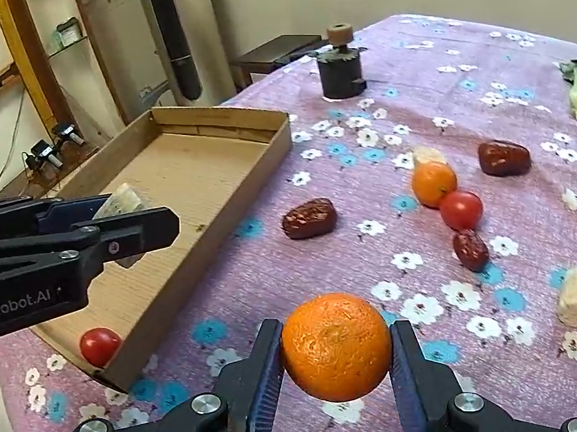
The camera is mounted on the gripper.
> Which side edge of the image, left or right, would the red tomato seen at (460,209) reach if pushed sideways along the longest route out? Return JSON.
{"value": "left"}
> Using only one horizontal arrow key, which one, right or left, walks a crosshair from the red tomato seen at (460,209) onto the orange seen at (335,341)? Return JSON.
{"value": "left"}
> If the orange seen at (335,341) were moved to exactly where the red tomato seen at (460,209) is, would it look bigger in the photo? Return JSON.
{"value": "no"}
